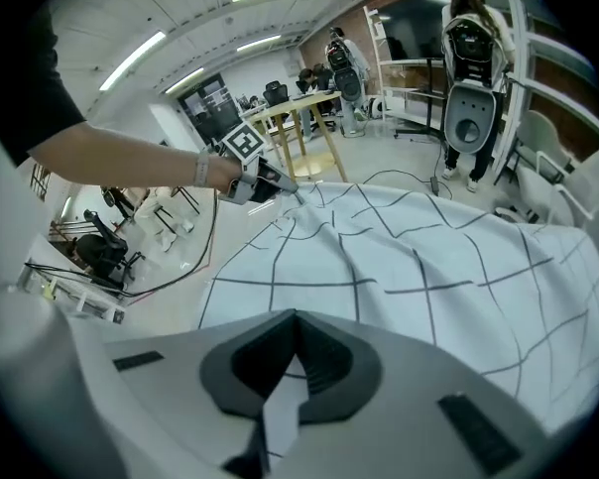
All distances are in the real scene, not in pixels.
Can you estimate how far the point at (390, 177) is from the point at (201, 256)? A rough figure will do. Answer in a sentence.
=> From the point at (201, 256) to the point at (390, 177) it is 71 in.
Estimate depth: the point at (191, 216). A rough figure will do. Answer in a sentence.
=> In this image, the depth of the point at (191, 216) is roughly 70 in.
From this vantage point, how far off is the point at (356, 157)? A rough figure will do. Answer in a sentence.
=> Judging by eye, the point at (356, 157) is 57 in from the camera.
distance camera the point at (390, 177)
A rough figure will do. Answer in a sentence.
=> The point at (390, 177) lies at roughly 44 in from the camera.
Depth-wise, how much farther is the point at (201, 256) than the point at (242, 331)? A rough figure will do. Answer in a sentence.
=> The point at (201, 256) is farther from the camera than the point at (242, 331) by 46 in.
